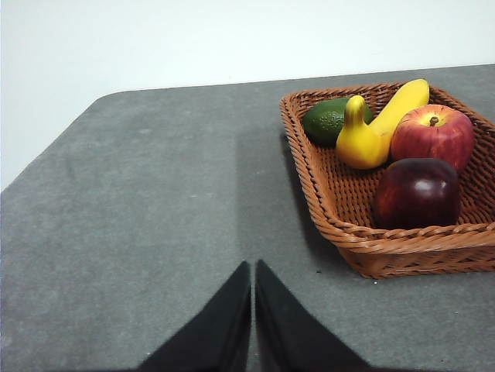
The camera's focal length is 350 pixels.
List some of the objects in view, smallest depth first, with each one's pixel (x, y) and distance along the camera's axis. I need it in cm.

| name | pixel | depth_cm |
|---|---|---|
| dark red apple | [411, 193] | 25.4 |
| red apple | [445, 132] | 30.5 |
| yellow banana | [360, 145] | 32.2 |
| brown wicker basket | [339, 197] | 34.0 |
| green avocado | [323, 122] | 40.5 |

